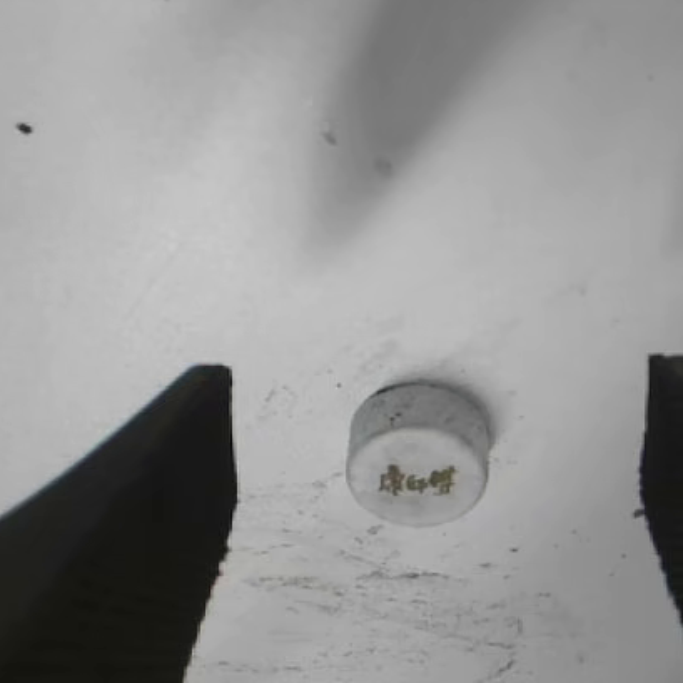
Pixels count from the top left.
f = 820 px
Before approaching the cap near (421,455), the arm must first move 0.4 cm left and 3.1 cm down.
